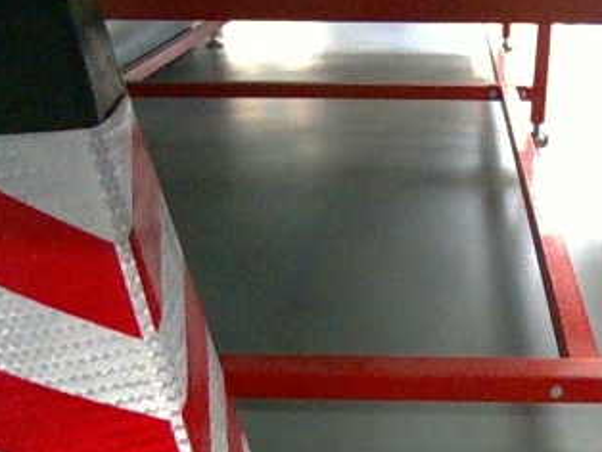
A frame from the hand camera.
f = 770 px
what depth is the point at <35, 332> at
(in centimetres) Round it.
52 cm
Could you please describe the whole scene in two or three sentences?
A red metal frame with several bars stands over a smooth grey floor, with bright light coming in from the top and right. On the left, close to the camera, is an object covered in red and white diagonal stripes with a black part at its top.
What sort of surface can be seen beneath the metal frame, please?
It is a smooth, slightly shiny grey floor.
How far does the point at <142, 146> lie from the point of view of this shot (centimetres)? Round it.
56 cm
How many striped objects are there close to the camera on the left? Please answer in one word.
One
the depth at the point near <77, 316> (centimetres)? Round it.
51 cm
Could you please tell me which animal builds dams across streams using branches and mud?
Beavers build dams across streams using branches and mud.
